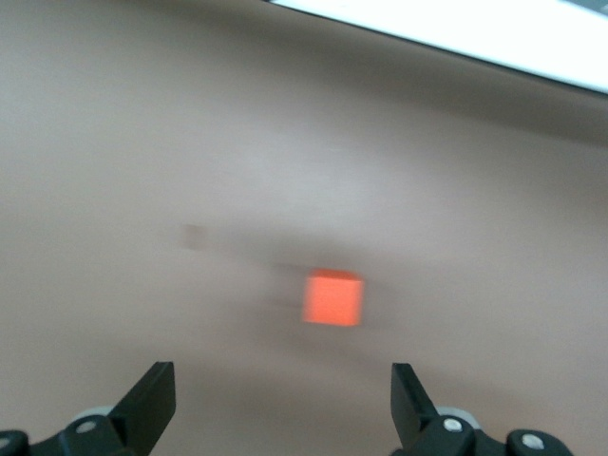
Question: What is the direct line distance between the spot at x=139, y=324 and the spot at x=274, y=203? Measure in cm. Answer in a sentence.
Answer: The 3D distance between the spot at x=139, y=324 and the spot at x=274, y=203 comes to 22.2 centimetres.

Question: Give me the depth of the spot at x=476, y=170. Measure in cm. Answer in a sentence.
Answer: The depth at the spot at x=476, y=170 is 42.0 centimetres.

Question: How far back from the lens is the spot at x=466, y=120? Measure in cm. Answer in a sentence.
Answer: The spot at x=466, y=120 is at a depth of 41.6 centimetres.

